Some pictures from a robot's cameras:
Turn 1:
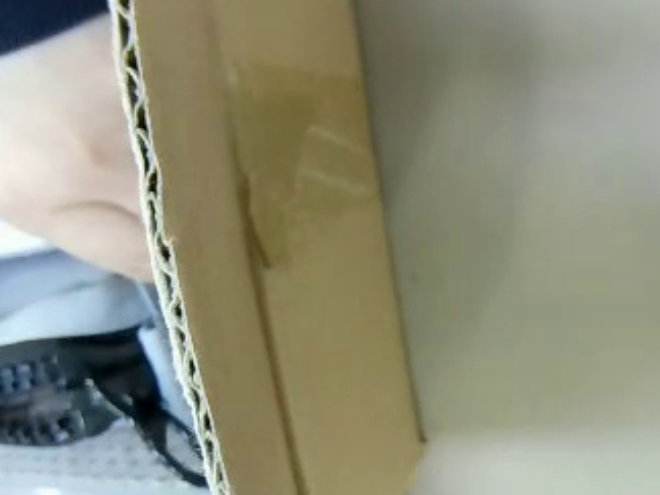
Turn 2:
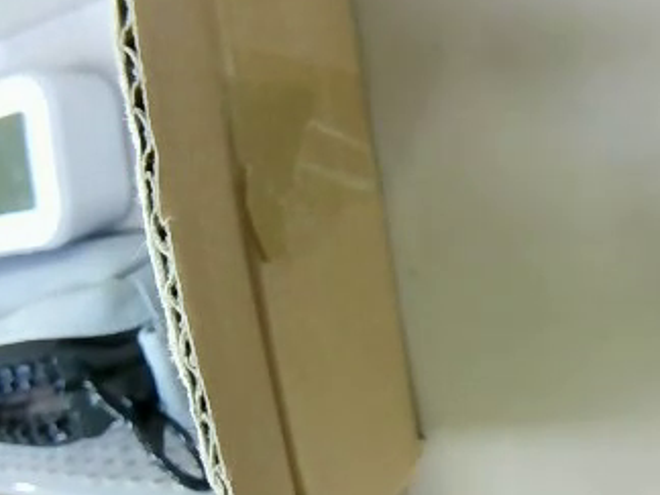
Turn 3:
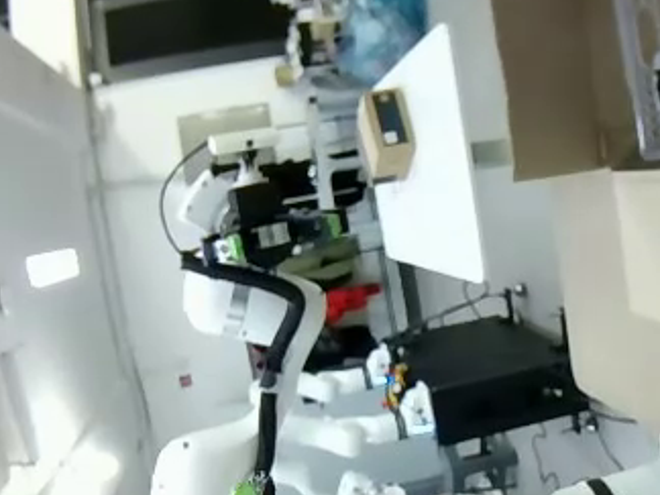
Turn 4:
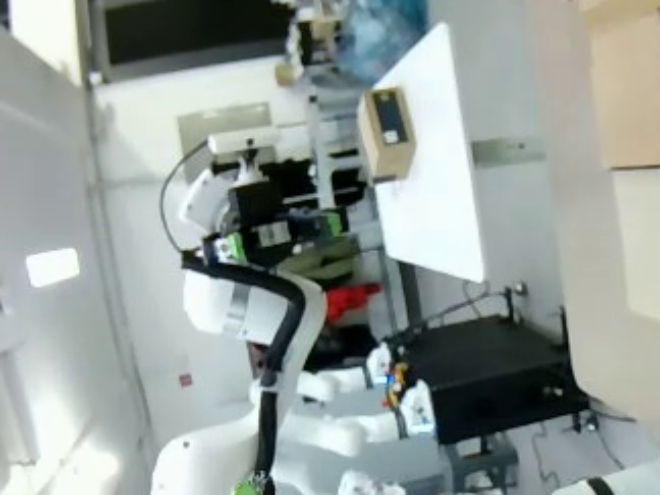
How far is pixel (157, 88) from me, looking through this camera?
5.701 m

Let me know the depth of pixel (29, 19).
5.103 m

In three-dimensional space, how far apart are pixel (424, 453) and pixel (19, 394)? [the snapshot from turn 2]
0.164 m

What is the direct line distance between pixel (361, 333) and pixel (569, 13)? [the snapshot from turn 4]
4.411 m

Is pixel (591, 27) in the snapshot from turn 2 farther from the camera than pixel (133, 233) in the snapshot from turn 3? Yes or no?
no

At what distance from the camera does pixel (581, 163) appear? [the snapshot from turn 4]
0.908 m

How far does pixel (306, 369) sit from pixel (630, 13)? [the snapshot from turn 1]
0.165 m

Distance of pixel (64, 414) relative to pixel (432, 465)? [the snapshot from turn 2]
0.150 m

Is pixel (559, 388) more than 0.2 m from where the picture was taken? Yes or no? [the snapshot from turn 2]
yes

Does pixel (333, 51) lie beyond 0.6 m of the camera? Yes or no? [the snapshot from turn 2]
no

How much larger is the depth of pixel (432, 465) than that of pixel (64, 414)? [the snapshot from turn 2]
0.054 m

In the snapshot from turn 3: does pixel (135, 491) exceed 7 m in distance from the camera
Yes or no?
no

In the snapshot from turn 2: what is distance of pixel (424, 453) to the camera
0.300 m

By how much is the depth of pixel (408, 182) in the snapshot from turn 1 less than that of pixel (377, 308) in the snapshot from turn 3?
4.988 m

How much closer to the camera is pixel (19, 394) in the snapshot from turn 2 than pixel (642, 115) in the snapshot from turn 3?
0.341 m

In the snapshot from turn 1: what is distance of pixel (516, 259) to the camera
0.271 m

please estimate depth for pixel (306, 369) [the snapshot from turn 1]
0.208 m

